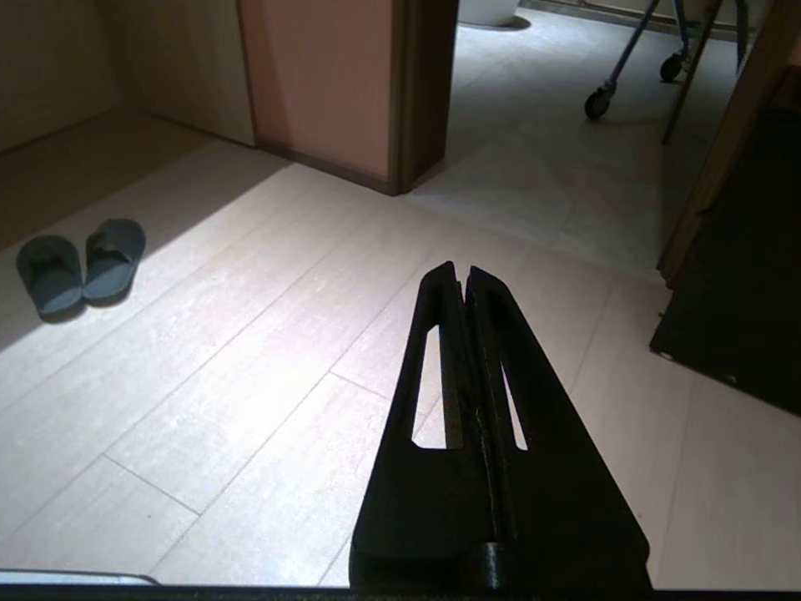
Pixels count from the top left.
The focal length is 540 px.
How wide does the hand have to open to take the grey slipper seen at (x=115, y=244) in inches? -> 4.1
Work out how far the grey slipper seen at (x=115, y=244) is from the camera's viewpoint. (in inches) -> 45.0
